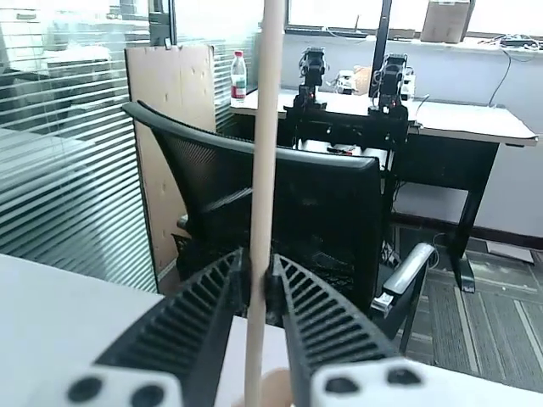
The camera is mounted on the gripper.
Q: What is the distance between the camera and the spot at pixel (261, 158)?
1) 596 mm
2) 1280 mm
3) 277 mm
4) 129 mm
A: 4) 129 mm
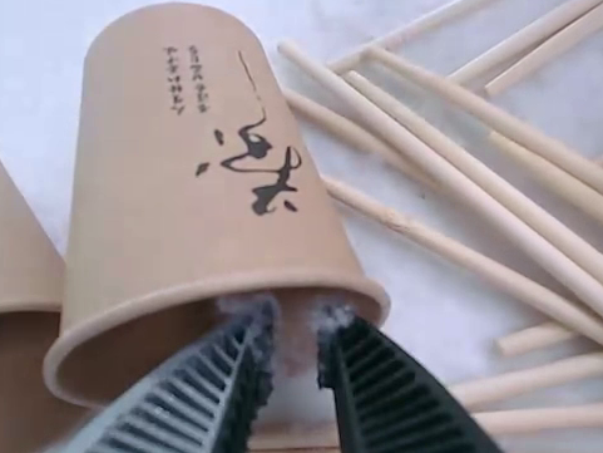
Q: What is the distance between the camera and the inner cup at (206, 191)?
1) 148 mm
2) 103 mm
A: 2) 103 mm
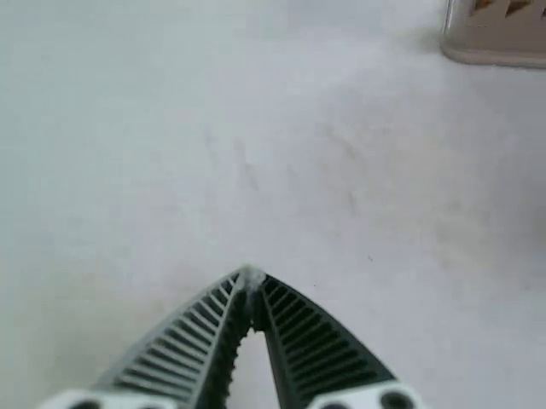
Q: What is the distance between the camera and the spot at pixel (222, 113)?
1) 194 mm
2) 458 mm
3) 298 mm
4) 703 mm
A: 1) 194 mm
